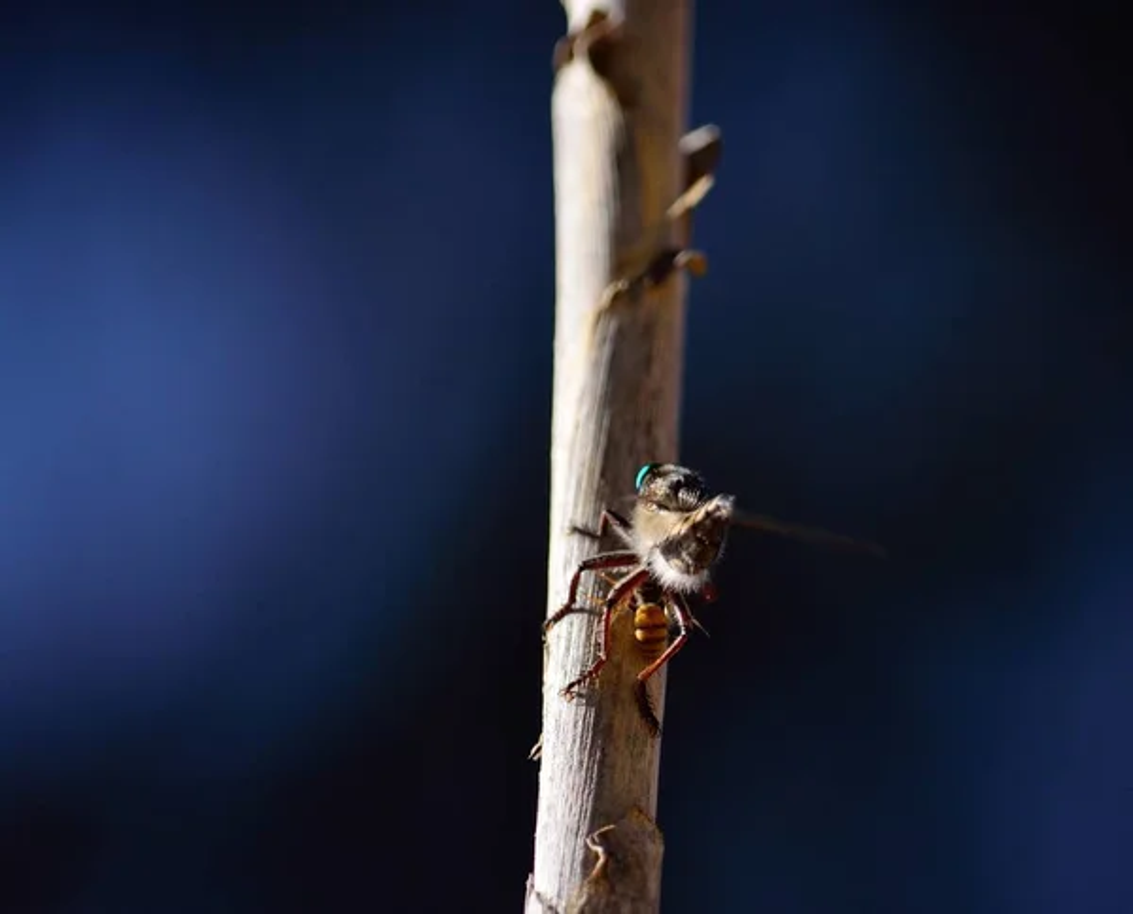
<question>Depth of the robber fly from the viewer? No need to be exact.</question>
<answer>11 centimetres</answer>
